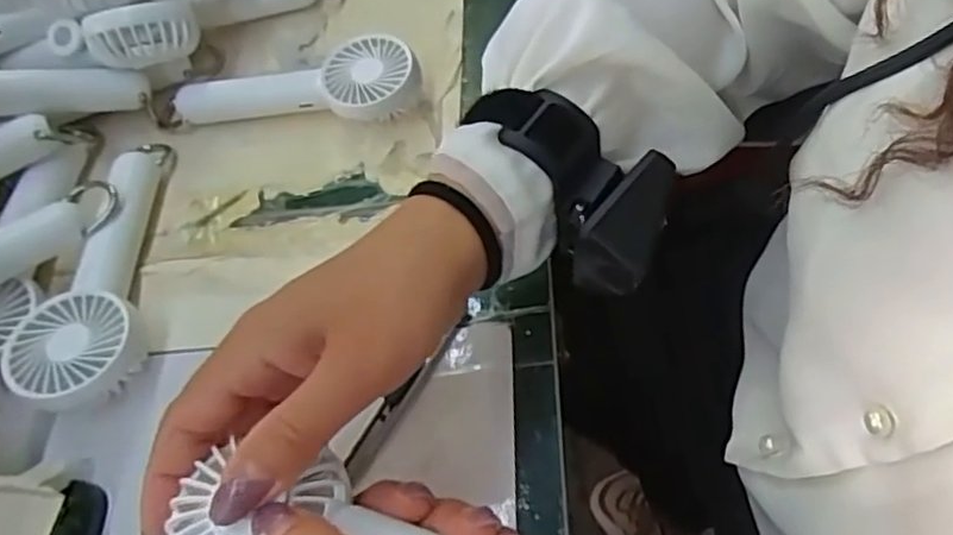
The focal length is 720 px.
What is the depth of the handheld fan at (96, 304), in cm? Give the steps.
Edges: (170, 151), (22, 401)
True span ~ 15.4 cm
Span in the image = sqrt((170 - 22)**2 + (401 - 151)**2) = 291 px
Distance = focal length * true span / span in the image = 720 * 15.4 / 291 = 38.1 cm
